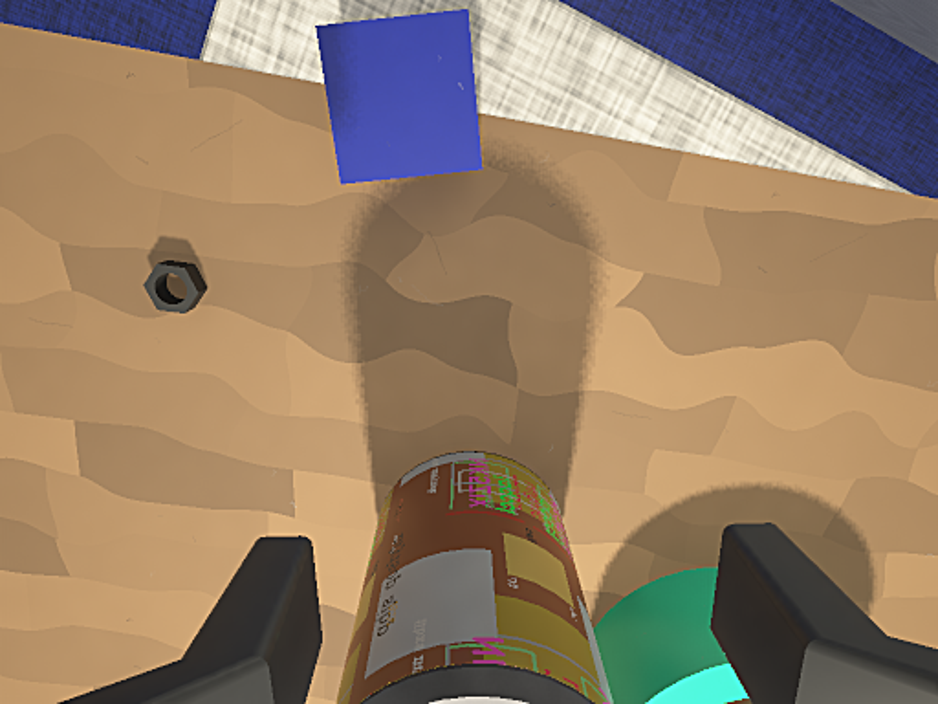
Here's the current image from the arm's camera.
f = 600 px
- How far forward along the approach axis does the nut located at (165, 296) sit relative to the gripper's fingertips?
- 119 mm
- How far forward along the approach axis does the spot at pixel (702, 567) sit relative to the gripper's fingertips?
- 121 mm
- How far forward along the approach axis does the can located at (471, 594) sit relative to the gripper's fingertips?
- 39 mm
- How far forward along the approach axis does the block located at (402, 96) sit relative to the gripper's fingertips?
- 83 mm
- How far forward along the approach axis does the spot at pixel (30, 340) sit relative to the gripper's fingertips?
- 124 mm
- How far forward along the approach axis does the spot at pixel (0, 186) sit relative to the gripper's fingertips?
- 124 mm
